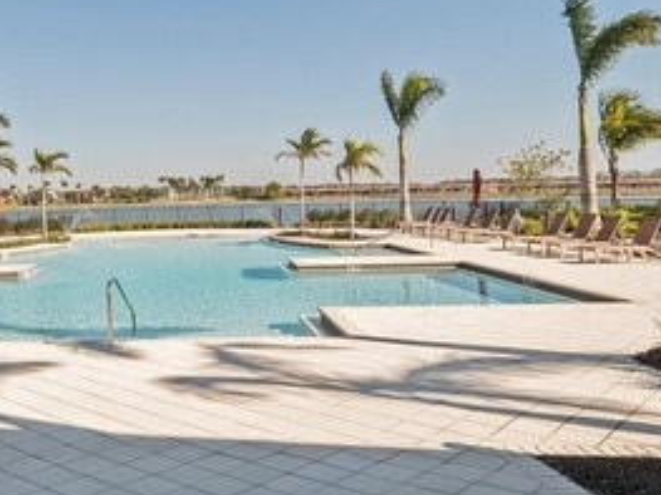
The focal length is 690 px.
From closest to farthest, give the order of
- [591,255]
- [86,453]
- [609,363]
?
[86,453] → [609,363] → [591,255]

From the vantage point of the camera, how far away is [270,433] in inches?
208

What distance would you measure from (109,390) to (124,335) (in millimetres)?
4604

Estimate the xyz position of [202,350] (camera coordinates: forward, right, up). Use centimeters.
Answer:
(790, -148, -114)

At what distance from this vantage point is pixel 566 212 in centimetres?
2076

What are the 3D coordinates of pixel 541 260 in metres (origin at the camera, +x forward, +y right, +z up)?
(17.31, 4.42, -0.14)

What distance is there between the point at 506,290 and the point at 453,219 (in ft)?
39.3

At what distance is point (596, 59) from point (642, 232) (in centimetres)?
498

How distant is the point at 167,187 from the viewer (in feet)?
210

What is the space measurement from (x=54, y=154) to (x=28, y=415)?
93.8ft

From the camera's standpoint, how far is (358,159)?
1238 inches

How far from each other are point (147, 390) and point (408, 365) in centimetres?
265

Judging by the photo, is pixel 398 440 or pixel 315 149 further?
pixel 315 149

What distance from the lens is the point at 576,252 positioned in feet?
60.4

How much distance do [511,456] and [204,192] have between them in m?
56.4

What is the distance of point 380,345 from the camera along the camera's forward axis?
846cm

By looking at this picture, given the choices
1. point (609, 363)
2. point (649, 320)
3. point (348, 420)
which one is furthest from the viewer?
point (649, 320)

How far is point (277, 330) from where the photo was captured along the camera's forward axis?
36.6ft

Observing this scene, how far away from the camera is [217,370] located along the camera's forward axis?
7030mm

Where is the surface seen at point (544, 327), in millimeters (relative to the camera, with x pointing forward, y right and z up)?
(9527, 2414, -884)

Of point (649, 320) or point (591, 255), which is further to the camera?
point (591, 255)

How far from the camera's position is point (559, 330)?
9.38 m
